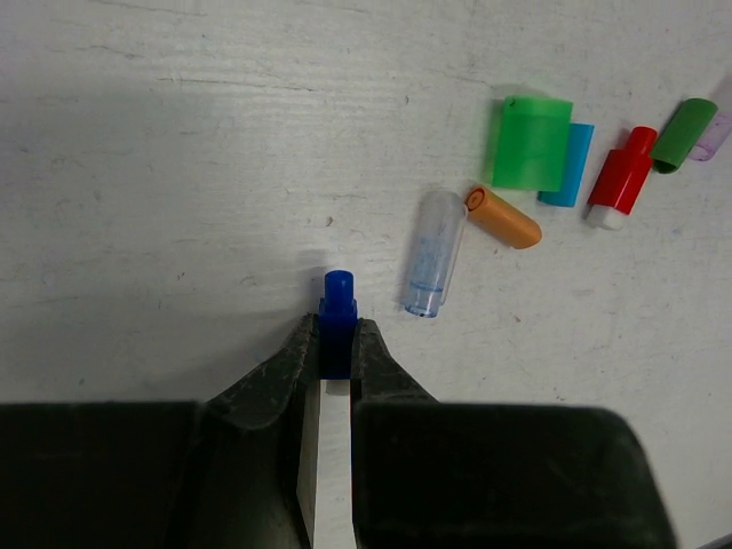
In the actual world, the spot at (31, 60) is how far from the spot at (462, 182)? 13 centimeters
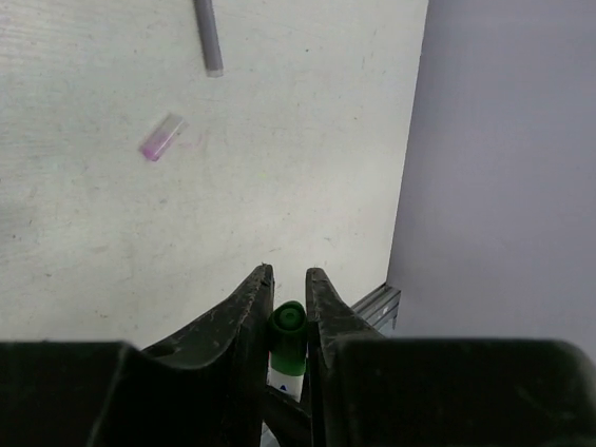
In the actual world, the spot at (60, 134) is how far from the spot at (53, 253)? 8 centimeters
